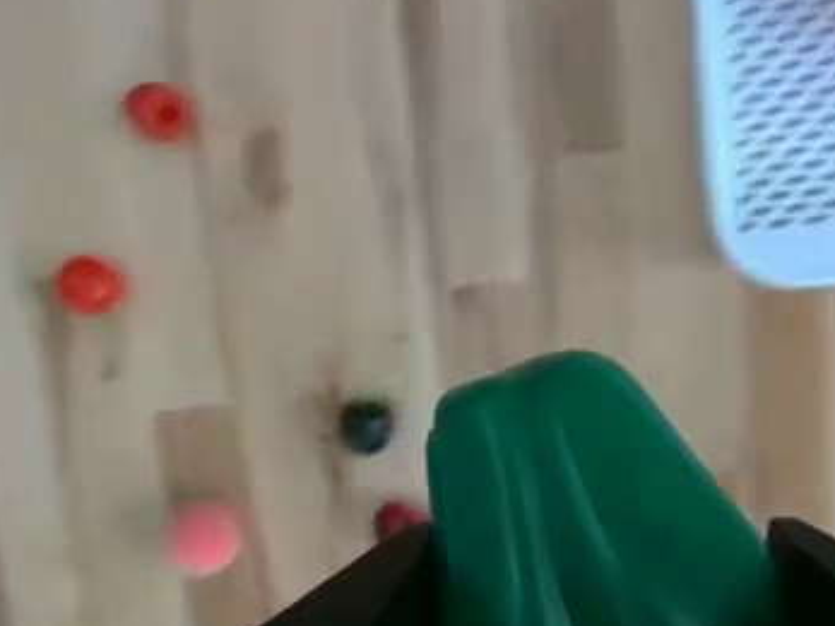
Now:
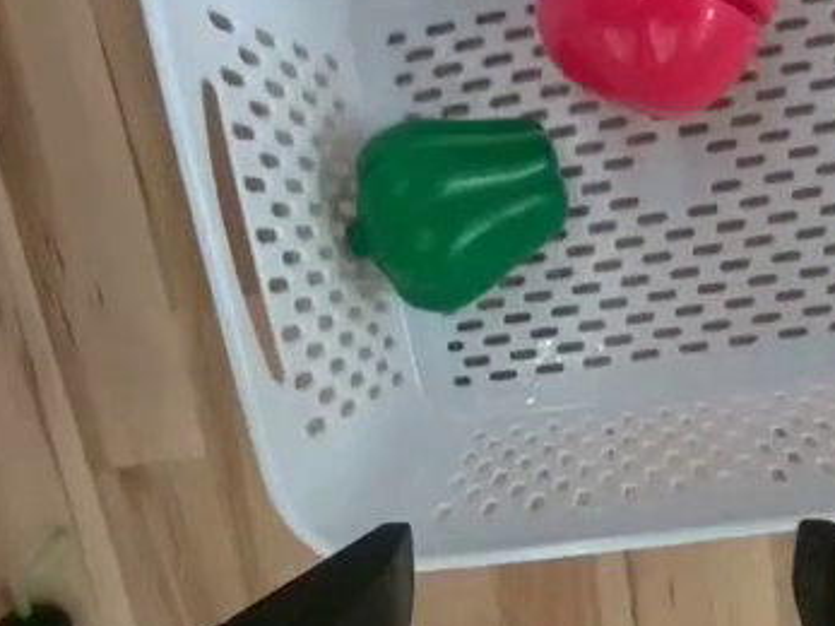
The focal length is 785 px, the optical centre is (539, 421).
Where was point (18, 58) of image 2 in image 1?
out of view
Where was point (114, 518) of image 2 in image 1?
[441, 332]
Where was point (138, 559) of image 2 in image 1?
[455, 368]
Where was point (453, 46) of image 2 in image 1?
out of view
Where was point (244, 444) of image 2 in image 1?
[561, 274]
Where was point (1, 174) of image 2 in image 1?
[402, 52]
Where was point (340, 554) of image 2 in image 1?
on the gripper
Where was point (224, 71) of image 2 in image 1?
out of view
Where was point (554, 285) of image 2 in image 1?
[822, 160]
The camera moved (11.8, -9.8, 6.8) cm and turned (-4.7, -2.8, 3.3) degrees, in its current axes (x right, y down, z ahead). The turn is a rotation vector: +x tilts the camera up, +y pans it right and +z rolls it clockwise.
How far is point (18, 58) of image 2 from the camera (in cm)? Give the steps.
Match in image 1: out of view, so can't triangulate
Estimated depth ≈ 23.3 cm
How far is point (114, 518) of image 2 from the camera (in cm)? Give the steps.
Match in image 1: (441, 332)
Lens distortion: small
Without the rotation = (441, 332) rotated by (4.7, 2.8, -3.3) degrees = (472, 271)
Disparity in x = 472 - 114 = 358 px
Pixels from centre = 472 - 539 = -67 px
Depth = (focal length × move right - pixels from centre × move ahead) / disparity = (785 × 11.8 - (-67) × 6.8) / 358 = (9263 - (-455.6)) / 358 = 9718.6 / 358 = 27.1 cm
